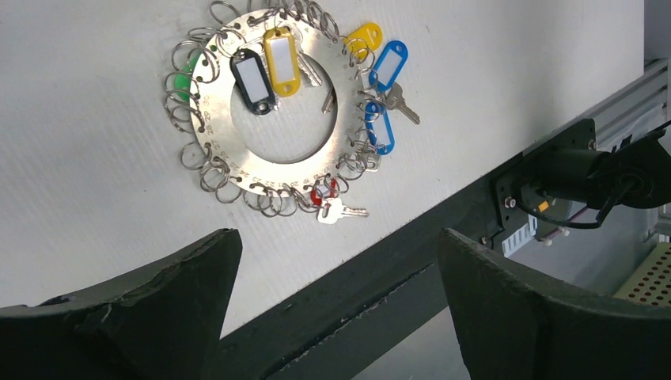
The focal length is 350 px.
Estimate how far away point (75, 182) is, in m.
0.22
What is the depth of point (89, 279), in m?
0.23
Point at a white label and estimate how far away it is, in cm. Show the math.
Location: (248, 67)
Opposite edges: (244, 60), (260, 99)
Size in the image = sqrt((260 - 244)^2 + (99 - 60)^2) = 42 px
True size ≈ 3.0 cm
Distance from the camera = focal length * true size / size in the image = 350 * 3.0 / 42 = 25.0 cm
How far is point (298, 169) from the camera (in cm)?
28.4
